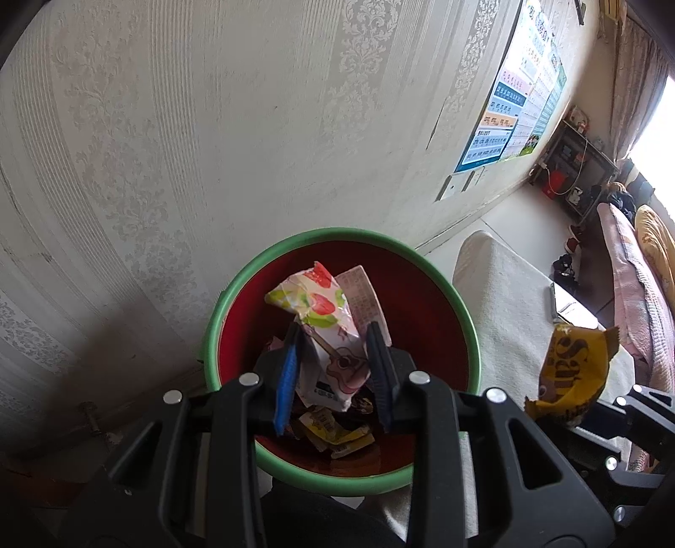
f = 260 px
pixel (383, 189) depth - 449 mm
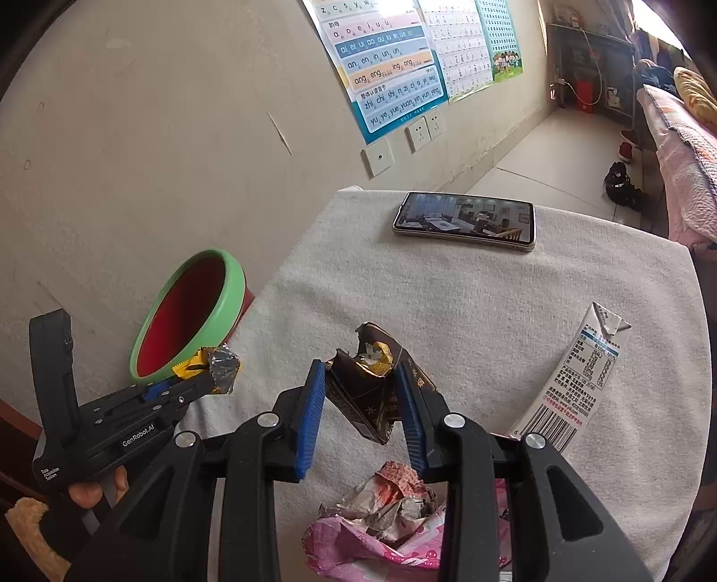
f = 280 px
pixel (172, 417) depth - 145 mm
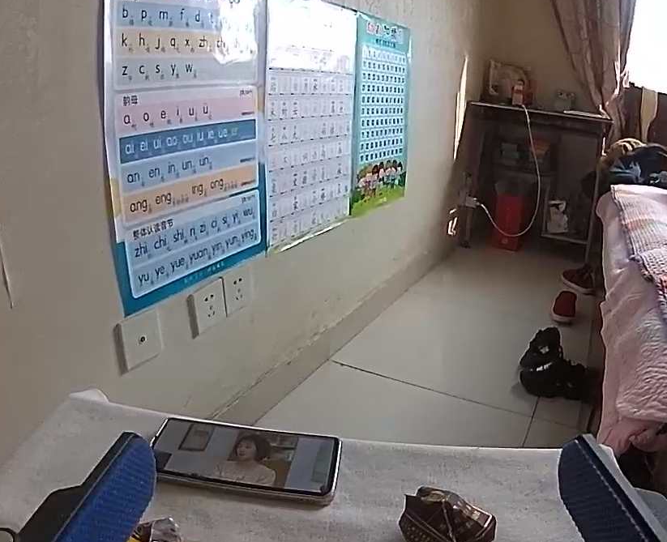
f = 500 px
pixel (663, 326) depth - 533 mm
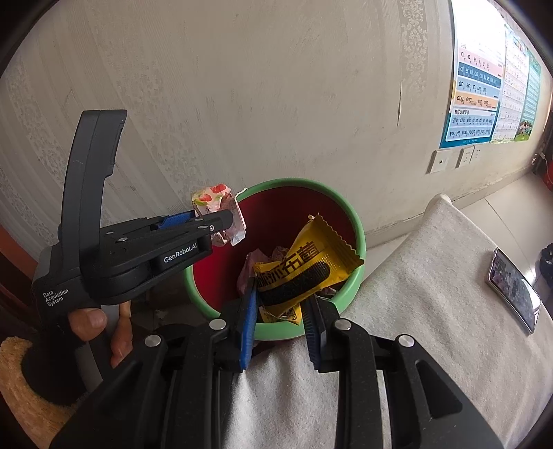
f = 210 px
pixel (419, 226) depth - 273 mm
